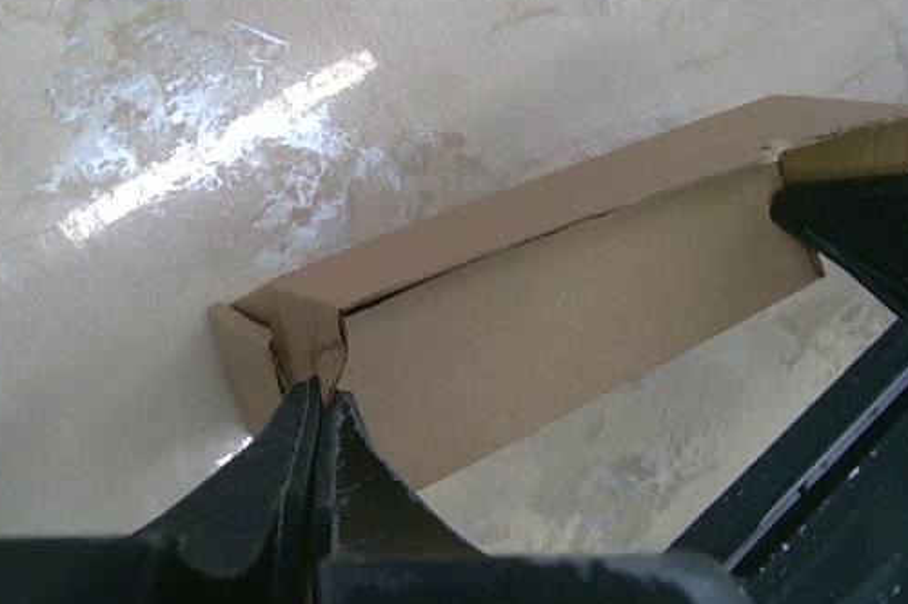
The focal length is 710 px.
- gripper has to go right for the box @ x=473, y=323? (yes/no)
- yes
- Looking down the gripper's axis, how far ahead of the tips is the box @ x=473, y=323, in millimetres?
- 31 mm
